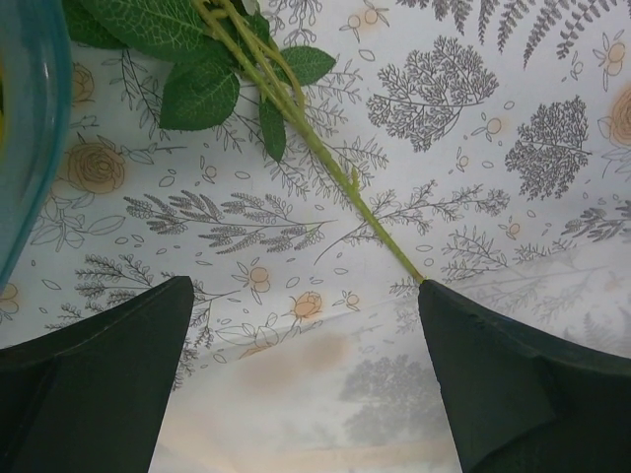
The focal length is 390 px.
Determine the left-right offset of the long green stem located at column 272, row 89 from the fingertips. left: 1.7 centimeters
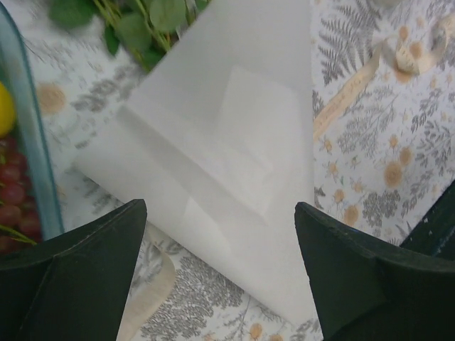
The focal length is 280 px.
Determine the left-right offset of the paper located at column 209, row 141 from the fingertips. left: 1.1 centimeters
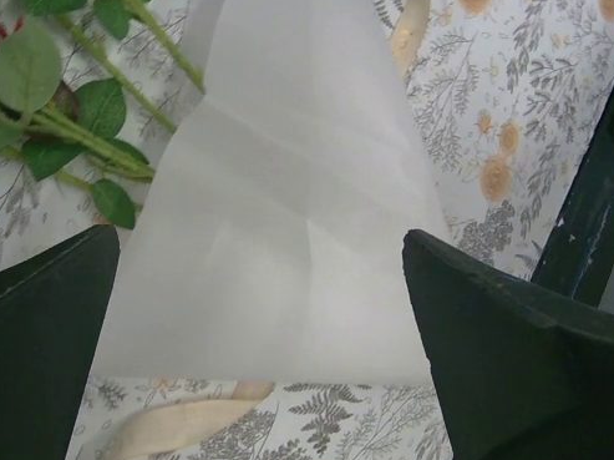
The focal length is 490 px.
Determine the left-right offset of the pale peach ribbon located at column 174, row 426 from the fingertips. left: 5.4 centimeters
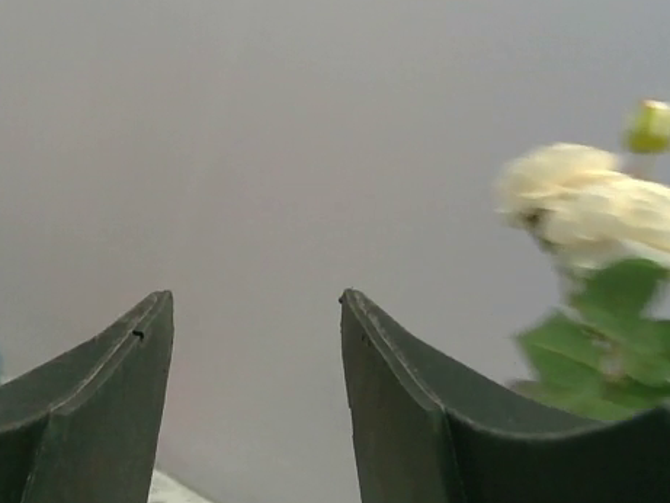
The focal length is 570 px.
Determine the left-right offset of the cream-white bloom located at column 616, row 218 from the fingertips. right: 17.8 centimeters
